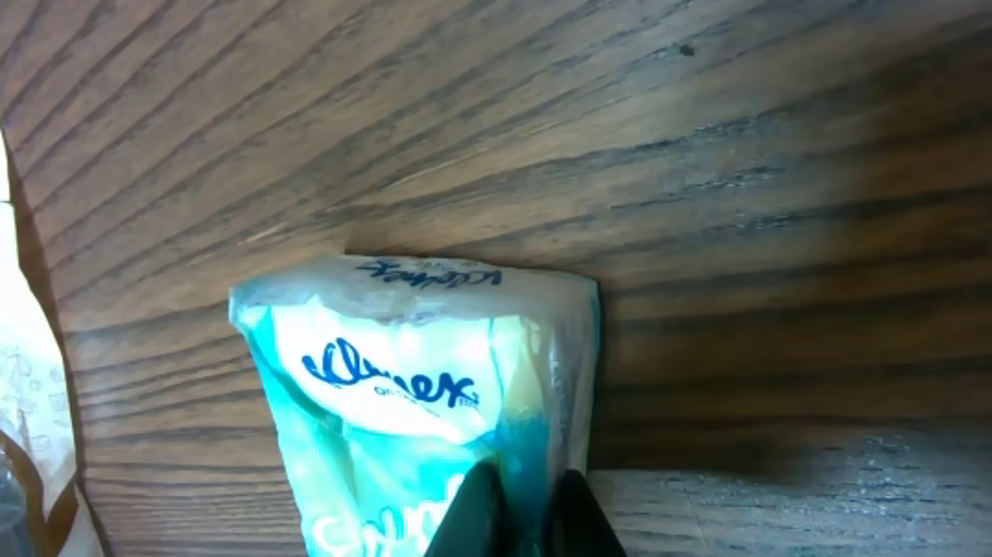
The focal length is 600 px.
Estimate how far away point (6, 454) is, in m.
0.166
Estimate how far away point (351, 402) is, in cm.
9.1
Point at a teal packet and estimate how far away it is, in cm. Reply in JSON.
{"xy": [426, 355], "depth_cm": 8.1}
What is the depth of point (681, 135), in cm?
8.1
